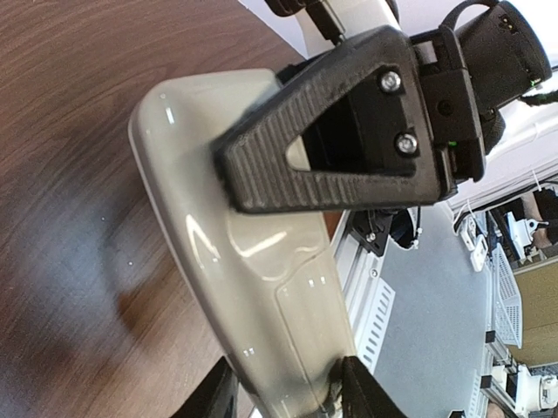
**Shift needed to aim at the battery cover at pixel (305, 330), excluding any forward motion? Roughly is fine.**
0 centimetres to the right and 3 centimetres up.

**Estimate the straight-line distance from the gripper tips to the remote control at pixel (200, 225). Roughly is fine.**
6 centimetres.

